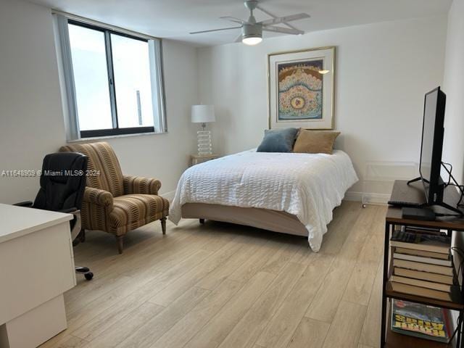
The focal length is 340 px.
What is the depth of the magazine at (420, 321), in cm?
169.7
